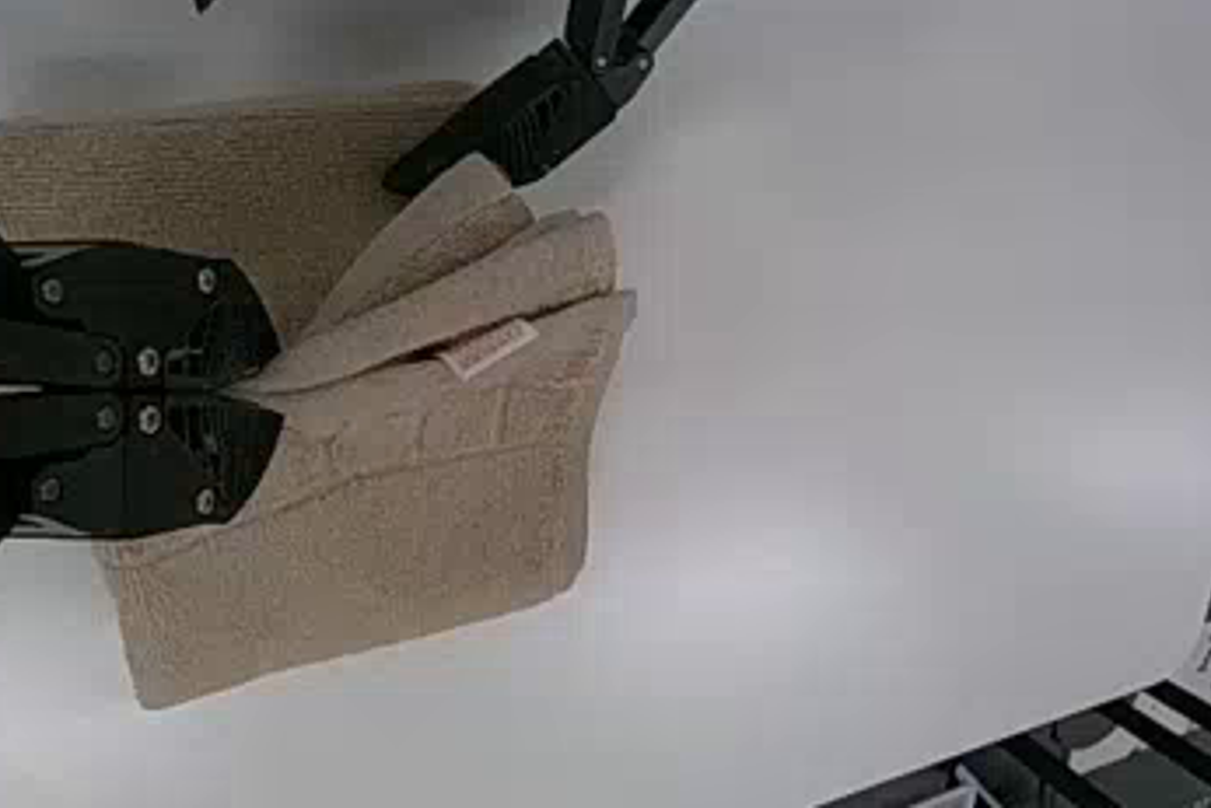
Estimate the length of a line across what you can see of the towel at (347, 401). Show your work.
Real span ≈ 21.2 cm
Edge pixels: (266, 105), (412, 635)
Span in the image = √((412 - 266)² + (635 - 105)²) = 550 px
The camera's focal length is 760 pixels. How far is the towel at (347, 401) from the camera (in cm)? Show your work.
Depth = focal length · real span / span in the image = 760 · 21.2 / 550 = 29.3 cm
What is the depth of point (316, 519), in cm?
28.1
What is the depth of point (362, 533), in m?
0.29
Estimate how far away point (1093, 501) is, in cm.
48.8
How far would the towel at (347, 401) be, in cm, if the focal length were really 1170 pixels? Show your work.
Depth = focal length · real span / span in the image = 1170 · 21.2 / 550 = 45.1 cm
